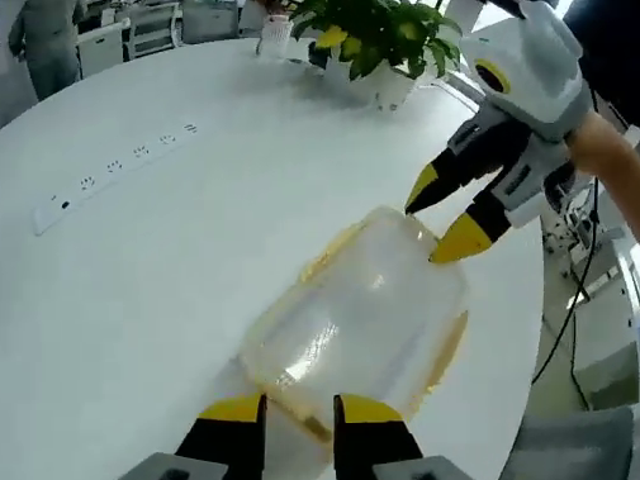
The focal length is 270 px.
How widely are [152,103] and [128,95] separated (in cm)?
10.0

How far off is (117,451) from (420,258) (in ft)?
0.91

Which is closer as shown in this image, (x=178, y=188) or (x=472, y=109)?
(x=178, y=188)

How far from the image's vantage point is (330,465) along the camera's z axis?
0.485 ft

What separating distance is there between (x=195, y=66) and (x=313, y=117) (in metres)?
0.39

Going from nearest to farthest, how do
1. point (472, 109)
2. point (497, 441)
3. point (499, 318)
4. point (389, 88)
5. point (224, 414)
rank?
1. point (224, 414)
2. point (497, 441)
3. point (499, 318)
4. point (389, 88)
5. point (472, 109)

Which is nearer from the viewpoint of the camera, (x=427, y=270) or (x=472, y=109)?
(x=427, y=270)

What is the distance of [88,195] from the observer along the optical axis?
22.9cm

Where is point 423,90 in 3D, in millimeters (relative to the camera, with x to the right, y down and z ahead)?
(425, -614, 907)

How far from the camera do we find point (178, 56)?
584 millimetres

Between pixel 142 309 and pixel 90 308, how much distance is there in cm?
5.5

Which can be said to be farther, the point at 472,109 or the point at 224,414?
the point at 472,109

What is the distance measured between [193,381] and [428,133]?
65.0 centimetres

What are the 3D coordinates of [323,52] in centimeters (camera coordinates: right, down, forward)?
(2.1, -51.1, 59.7)

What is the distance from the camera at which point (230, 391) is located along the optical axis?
165 millimetres

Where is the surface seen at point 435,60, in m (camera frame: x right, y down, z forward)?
(0.257, -0.401, 0.450)

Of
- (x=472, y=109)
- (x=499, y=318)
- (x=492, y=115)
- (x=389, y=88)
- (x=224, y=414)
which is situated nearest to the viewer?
(x=224, y=414)

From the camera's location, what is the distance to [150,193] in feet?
0.83

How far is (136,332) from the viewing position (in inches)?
6.61

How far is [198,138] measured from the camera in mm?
331

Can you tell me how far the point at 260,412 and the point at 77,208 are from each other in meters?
0.31

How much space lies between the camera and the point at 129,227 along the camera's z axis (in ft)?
0.73

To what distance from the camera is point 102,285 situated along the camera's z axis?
17.9 cm
